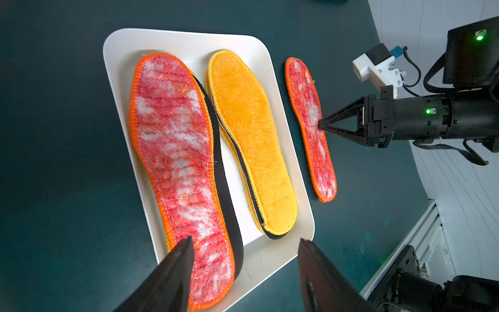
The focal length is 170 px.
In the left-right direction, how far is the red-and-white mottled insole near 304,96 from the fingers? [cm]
9.7 cm to the right
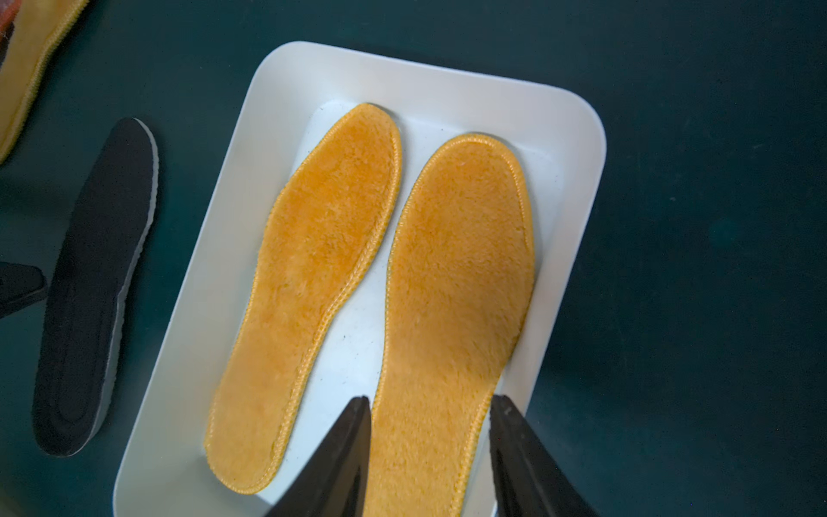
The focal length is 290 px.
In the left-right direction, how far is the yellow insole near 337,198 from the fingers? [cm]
5.4 cm to the left
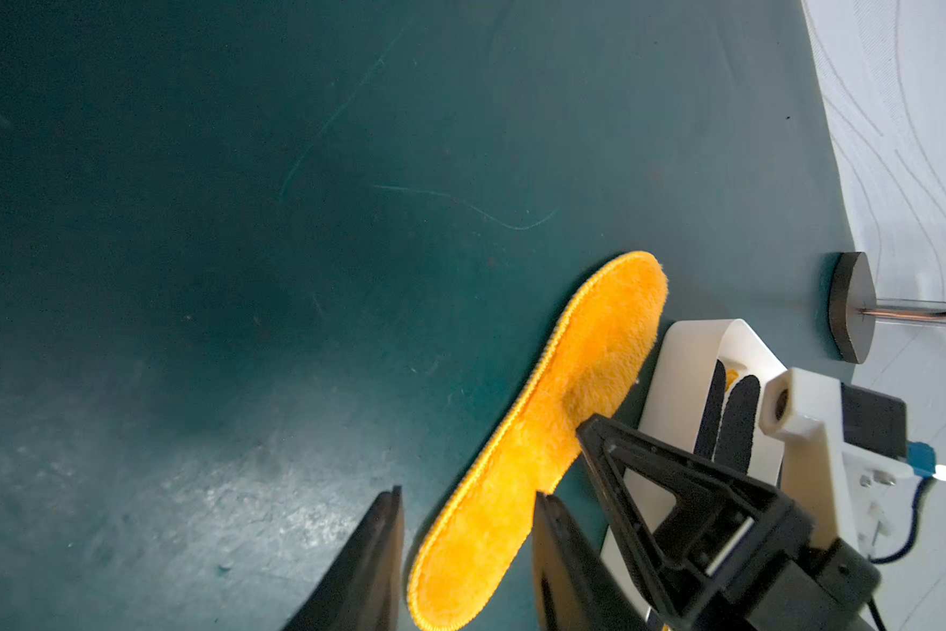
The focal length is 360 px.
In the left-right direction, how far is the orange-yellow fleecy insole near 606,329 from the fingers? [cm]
8.3 cm to the right
